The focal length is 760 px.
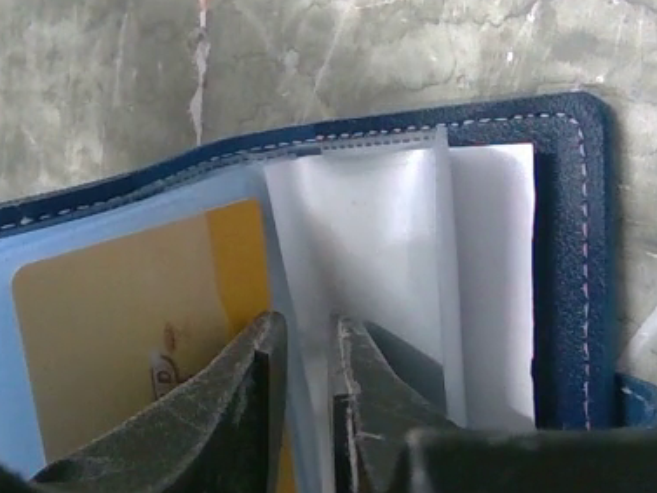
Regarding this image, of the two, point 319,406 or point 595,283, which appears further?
point 319,406

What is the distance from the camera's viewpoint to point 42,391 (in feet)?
0.390

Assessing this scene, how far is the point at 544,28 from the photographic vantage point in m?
0.114

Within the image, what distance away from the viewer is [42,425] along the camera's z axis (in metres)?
0.120

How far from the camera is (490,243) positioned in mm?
123

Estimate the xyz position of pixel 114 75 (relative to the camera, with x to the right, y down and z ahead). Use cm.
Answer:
(-6.1, -4.8, 21.4)

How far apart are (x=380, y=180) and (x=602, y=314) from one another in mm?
45

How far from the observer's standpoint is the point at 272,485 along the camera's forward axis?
13.7cm

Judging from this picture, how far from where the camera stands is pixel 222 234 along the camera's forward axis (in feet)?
0.448

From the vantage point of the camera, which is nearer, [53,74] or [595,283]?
[595,283]

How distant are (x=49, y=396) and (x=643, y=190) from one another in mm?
95

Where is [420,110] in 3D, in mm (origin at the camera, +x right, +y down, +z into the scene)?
(16, -24, 134)

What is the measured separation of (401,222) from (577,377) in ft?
0.128

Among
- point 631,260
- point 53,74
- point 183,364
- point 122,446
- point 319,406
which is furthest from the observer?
point 53,74

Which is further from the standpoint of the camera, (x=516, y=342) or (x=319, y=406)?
(x=319, y=406)

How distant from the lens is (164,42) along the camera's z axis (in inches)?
7.58

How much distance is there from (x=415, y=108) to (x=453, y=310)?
0.120ft

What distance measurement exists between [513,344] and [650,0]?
0.055 meters

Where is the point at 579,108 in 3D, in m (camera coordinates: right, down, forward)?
(0.037, -0.020, 0.111)

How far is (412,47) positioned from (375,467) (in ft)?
0.274

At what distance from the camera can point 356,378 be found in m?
0.105

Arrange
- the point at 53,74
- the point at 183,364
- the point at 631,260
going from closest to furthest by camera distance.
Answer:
the point at 631,260 < the point at 183,364 < the point at 53,74

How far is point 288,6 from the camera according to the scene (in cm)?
15.6
